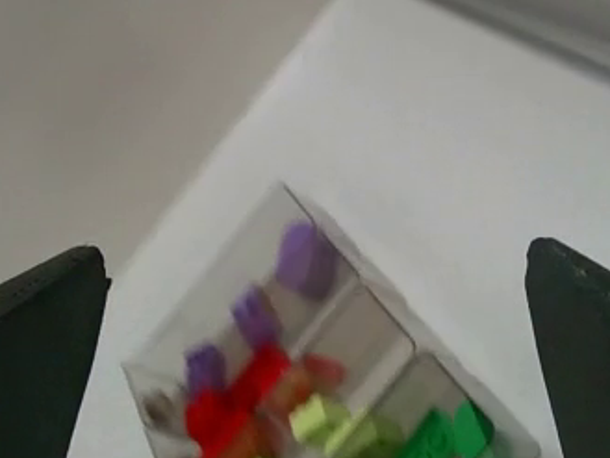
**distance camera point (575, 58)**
~0.569 meters

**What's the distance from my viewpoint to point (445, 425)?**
~0.504 meters

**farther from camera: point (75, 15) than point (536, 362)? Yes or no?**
yes

